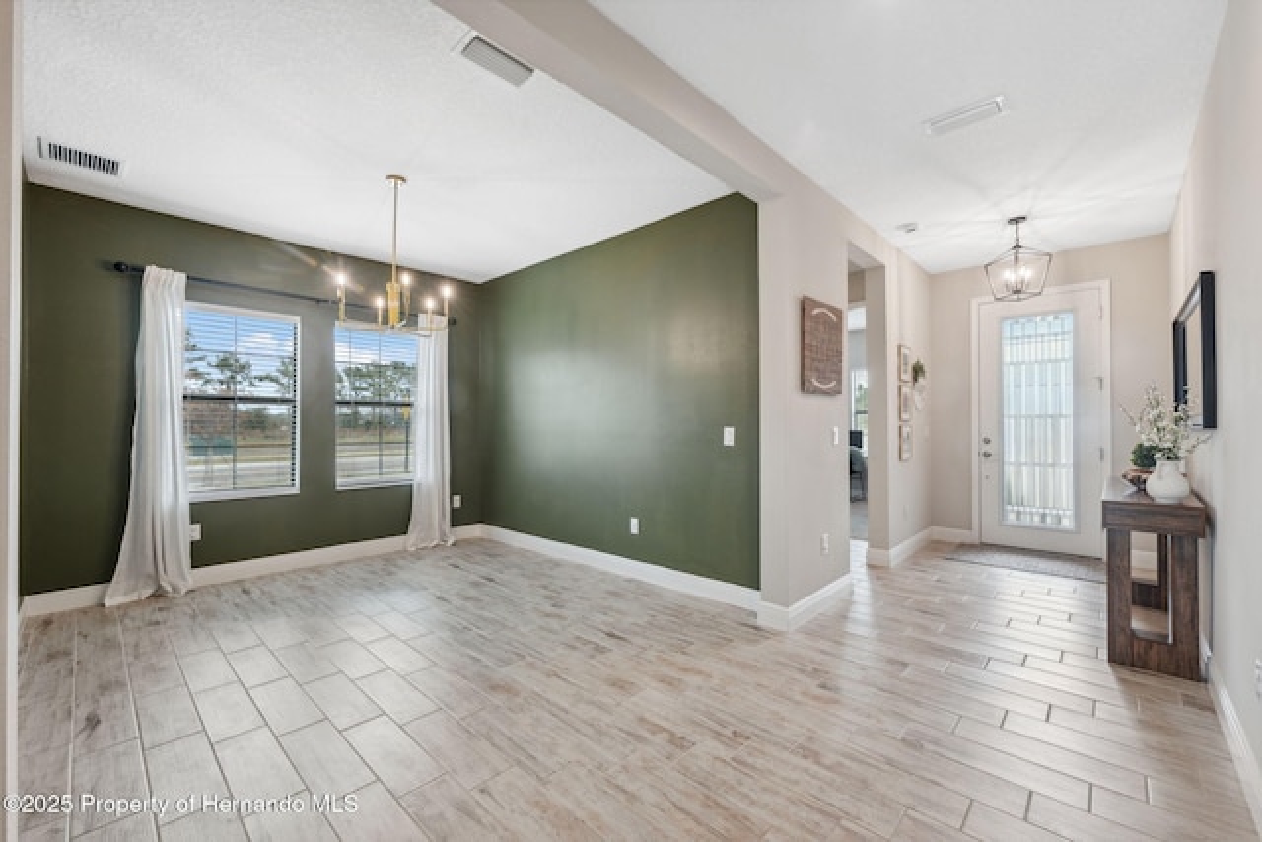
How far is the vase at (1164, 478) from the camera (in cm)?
277.1
